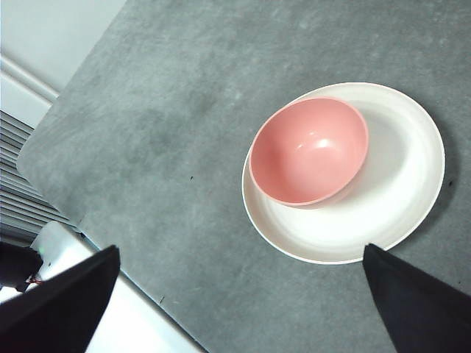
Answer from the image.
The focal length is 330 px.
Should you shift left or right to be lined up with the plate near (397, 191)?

Right.

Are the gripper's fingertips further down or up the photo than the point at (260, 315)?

Up.

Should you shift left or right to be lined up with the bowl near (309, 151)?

Right.

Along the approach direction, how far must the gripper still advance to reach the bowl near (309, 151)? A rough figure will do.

264 mm.

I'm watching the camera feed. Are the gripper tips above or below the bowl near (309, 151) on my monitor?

Below.

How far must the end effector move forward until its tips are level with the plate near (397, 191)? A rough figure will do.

188 mm.

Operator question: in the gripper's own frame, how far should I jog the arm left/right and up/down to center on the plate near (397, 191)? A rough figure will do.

149 mm right, then 58 mm down.

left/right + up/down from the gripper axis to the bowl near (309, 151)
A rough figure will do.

78 mm right, then 40 mm down.

